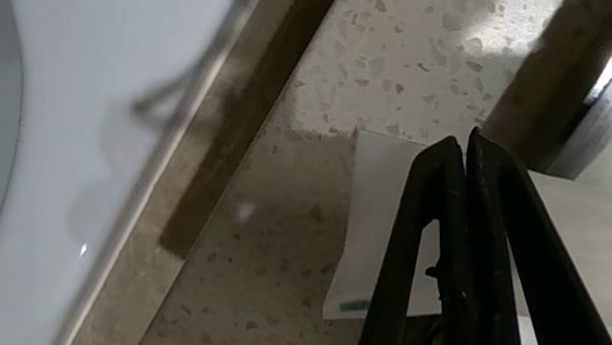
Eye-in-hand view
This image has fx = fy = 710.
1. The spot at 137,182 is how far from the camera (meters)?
0.480 meters
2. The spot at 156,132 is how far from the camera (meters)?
0.468 meters
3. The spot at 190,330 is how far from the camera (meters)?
0.232 meters
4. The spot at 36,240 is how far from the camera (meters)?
0.509 meters
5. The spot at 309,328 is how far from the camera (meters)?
0.224 meters
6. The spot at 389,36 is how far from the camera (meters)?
0.201 meters
